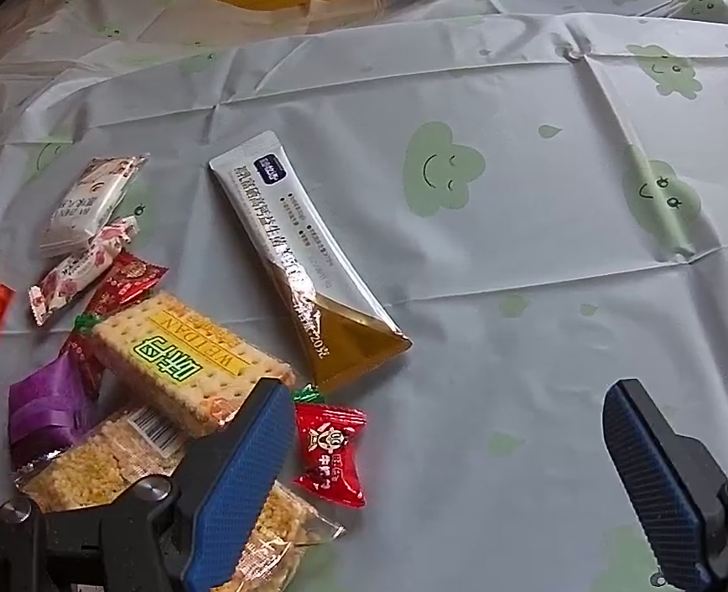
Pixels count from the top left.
distance camera to the long white-and-gold sachet at (x=309, y=263): 24.3 cm.
distance camera to the red candy at (x=331, y=452): 19.2 cm.
range to the table at (x=627, y=179): 24.7 cm.
the purple candy at (x=49, y=406) camera range: 20.5 cm.
